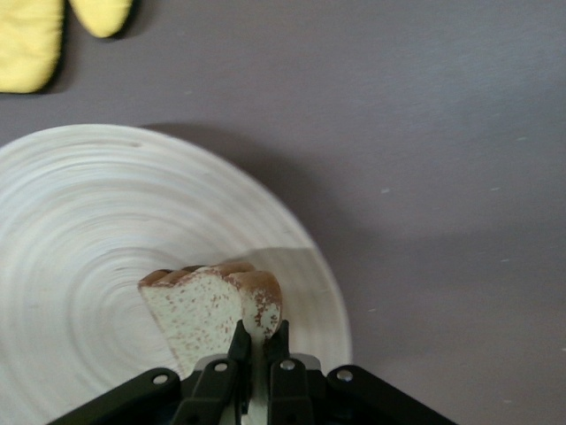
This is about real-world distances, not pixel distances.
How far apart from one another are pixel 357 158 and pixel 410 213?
5.2cm

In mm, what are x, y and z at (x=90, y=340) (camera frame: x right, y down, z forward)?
(-152, 99, 266)

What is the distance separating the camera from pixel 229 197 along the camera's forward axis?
210 mm

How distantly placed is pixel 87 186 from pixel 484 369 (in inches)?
12.03

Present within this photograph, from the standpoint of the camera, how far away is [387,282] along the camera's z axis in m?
0.243

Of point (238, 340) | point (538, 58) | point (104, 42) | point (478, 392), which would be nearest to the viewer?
point (238, 340)

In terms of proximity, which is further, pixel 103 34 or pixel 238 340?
pixel 103 34

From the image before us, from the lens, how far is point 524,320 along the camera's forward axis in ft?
0.778

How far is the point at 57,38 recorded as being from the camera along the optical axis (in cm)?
22.2

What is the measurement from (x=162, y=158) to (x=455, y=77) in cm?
18.7

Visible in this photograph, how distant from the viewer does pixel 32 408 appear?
10.76 inches

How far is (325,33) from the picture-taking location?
213mm

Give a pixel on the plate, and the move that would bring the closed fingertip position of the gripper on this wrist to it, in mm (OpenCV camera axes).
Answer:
(80, 247), offset (-135, -36, 80)

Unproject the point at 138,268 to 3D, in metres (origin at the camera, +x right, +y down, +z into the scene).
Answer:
(-0.107, 0.040, 0.248)

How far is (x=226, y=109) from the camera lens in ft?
0.757

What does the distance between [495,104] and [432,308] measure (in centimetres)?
14.1

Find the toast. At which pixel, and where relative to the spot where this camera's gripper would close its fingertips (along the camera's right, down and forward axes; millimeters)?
(207,309), offset (-28, -12, 8)

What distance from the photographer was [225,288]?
163 mm

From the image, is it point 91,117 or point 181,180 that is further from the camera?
point 91,117
